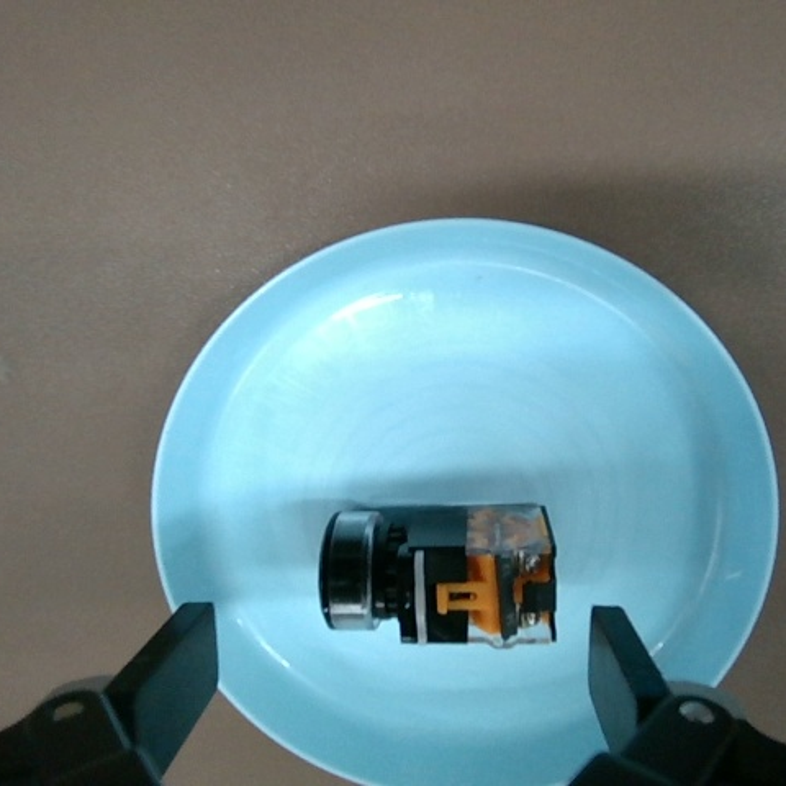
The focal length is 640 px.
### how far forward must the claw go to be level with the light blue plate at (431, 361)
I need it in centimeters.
3 cm

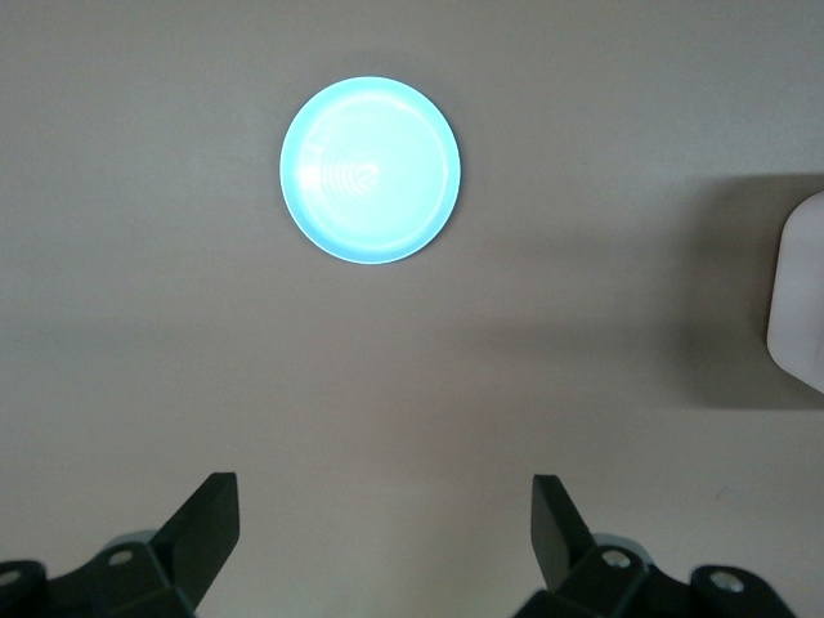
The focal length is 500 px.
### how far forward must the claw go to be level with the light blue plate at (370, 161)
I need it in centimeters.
37 cm

